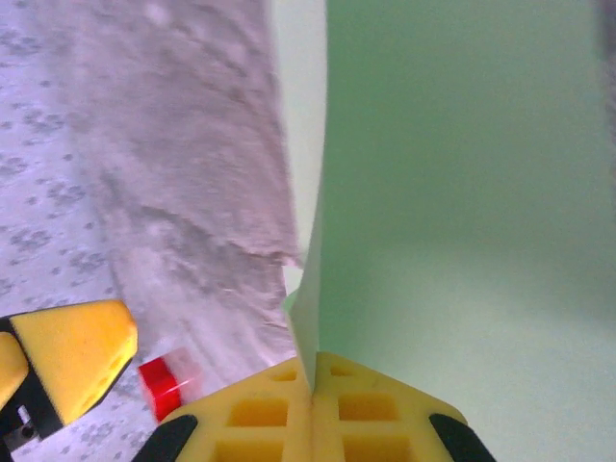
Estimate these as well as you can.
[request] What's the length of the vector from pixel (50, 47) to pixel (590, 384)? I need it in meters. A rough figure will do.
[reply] 0.69 meters.
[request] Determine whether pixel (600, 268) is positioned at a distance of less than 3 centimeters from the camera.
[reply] No.
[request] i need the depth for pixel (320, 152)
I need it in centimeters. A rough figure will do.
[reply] 14 centimeters.
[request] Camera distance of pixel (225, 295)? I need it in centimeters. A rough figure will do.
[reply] 26 centimeters.
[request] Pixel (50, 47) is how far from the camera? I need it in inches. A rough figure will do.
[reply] 21 inches.
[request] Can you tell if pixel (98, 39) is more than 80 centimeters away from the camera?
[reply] No.
